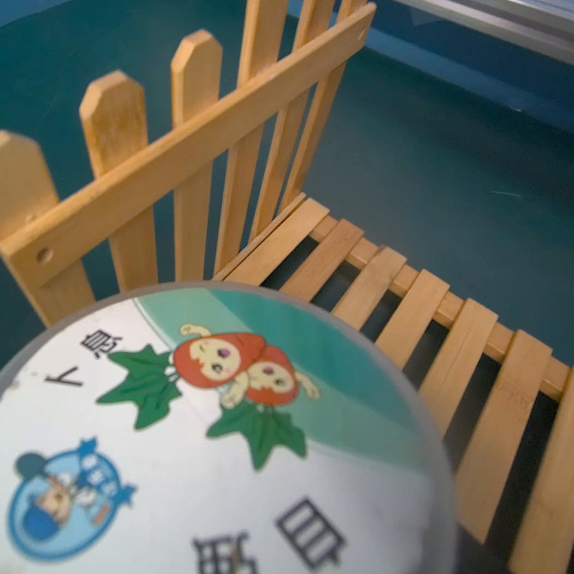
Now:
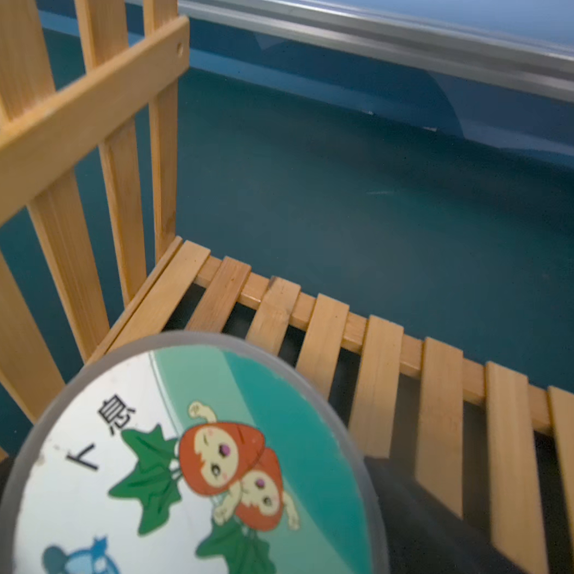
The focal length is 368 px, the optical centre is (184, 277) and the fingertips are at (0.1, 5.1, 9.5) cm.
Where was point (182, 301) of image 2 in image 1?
[296, 248]
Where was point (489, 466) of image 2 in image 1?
[546, 448]
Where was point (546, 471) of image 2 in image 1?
out of view
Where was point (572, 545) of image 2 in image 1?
out of view
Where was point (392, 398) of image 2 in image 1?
[469, 372]
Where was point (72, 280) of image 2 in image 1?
[234, 206]
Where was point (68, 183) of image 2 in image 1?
[257, 134]
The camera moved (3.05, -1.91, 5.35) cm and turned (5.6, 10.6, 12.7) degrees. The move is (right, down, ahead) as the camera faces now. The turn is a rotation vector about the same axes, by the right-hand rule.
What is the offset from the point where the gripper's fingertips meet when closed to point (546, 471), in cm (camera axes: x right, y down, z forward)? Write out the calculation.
Match in image 1: out of view, so can't triangulate
Estimated depth ≈ 18.3 cm
Right of the camera ≈ 18.0 cm
Down from the camera ≈ 9.1 cm
Offset = (right, down, depth) − fingertips = (18.0, 9.1, 18.3) − (0.1, 5.1, 9.5) = (17.9, 4.0, 8.8) cm
Between the fingers? no
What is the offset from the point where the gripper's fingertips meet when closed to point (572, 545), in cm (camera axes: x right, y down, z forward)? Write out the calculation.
Match in image 1: out of view, so can't triangulate
Estimated depth ≈ 15.7 cm
Right of the camera ≈ 16.6 cm
Down from the camera ≈ 10.8 cm
Offset = (right, down, depth) − fingertips = (16.6, 10.8, 15.7) − (0.1, 5.1, 9.5) = (16.5, 5.7, 6.2) cm
Between the fingers? no
